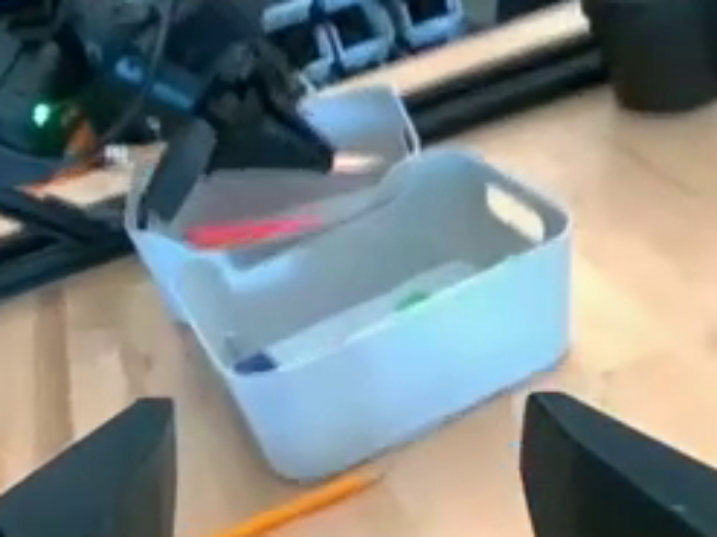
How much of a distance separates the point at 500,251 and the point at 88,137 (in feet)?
0.81

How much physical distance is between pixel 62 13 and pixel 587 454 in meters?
0.46

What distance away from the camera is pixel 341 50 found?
93.84 inches

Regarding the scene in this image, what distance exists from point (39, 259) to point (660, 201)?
0.45 metres

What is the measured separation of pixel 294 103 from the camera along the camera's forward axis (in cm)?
57.8

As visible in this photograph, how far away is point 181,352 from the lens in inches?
23.68

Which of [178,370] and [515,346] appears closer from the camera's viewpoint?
[515,346]

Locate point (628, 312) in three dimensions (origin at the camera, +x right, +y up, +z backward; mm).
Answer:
(148, -24, -543)

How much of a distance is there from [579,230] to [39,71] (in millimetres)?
348

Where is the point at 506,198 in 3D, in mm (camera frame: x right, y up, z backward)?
(84, 40, -561)

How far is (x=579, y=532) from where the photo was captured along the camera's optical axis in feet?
0.31

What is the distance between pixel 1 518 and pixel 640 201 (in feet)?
1.98

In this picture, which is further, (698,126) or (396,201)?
(698,126)

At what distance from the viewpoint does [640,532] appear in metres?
0.08

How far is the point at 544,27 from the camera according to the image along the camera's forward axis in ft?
2.91

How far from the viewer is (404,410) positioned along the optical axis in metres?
0.47

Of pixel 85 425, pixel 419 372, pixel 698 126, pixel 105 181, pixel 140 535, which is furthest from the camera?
pixel 105 181

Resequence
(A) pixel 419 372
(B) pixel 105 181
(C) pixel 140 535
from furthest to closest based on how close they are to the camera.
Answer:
(B) pixel 105 181 > (A) pixel 419 372 > (C) pixel 140 535

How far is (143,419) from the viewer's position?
0.10 meters

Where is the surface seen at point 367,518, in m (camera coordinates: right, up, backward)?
(0.003, -0.120, -0.454)

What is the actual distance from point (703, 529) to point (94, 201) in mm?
765

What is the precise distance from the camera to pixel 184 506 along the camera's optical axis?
0.48 m
